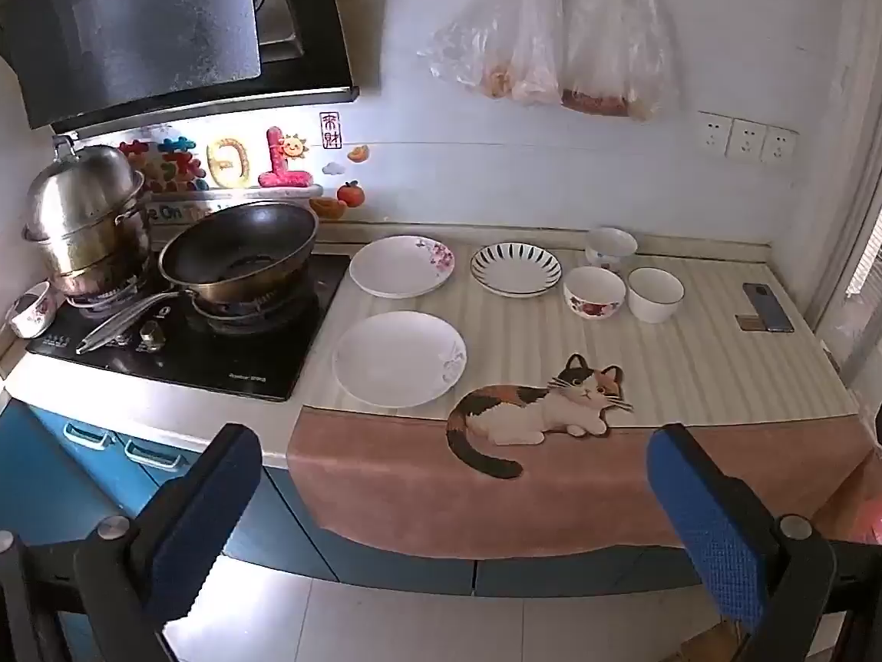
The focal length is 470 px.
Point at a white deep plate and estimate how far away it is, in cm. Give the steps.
Pixel: (398, 357)
Endpoints: (333, 359), (466, 359)
Span in the image = 466 - 333 = 133 px
True span ~ 20.0 cm
Distance from the camera = focal length * true span / span in the image = 470 * 20.0 / 133 = 70.7 cm
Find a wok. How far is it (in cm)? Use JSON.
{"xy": [236, 256], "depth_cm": 79.1}
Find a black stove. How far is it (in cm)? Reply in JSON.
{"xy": [185, 347], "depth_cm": 68.9}
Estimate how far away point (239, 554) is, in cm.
84.6
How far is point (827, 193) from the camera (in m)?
0.724
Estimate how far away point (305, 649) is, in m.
0.832
